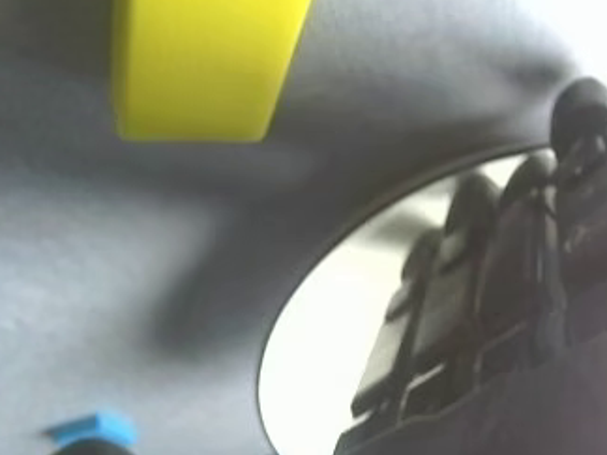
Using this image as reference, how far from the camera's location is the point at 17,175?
14.8 cm

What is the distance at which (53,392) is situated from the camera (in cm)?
24.8

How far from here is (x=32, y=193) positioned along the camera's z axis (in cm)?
15.4

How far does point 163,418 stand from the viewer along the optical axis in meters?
0.29

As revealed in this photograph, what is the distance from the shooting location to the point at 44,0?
11.7 cm
